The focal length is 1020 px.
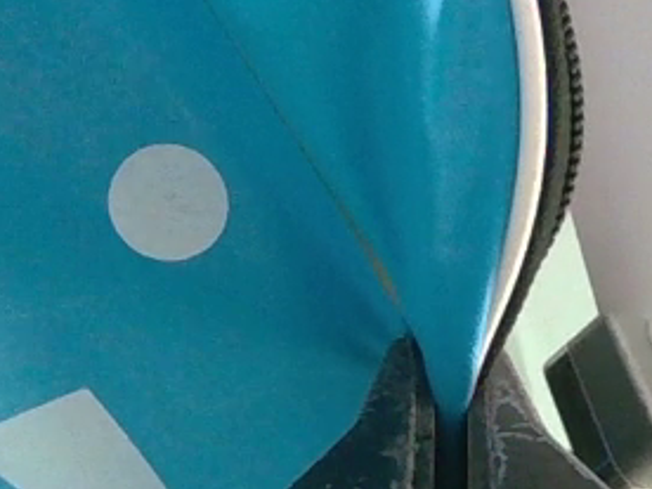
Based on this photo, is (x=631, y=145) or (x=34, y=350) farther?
(x=631, y=145)

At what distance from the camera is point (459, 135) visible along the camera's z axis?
8.3cm

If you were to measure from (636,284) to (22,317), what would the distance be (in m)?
0.74

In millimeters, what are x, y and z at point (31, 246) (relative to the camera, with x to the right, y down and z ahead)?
(-45, 0, 165)

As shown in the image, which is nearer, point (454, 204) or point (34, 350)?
point (454, 204)

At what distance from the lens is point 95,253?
16.5 cm

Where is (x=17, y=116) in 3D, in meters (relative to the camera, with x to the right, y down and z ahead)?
(-0.046, -0.020, 0.164)

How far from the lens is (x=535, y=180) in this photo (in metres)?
0.08

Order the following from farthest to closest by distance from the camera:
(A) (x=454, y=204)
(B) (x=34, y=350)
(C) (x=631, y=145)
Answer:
(C) (x=631, y=145), (B) (x=34, y=350), (A) (x=454, y=204)

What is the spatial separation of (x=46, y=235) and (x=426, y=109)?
0.10 m

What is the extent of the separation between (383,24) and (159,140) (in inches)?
3.06

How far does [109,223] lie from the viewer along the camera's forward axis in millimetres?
164

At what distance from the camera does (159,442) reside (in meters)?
0.17

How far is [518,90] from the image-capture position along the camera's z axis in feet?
0.26

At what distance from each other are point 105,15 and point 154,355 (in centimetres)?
5.3

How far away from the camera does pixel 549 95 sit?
0.08 m

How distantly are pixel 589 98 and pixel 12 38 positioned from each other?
0.68m

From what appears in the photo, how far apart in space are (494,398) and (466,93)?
1.76 inches

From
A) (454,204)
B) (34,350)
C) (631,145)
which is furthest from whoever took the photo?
(631,145)

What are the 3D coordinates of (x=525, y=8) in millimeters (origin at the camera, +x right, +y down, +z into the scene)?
(16, -19, 79)

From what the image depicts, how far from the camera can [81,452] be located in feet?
0.54

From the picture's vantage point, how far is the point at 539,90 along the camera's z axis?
0.258ft
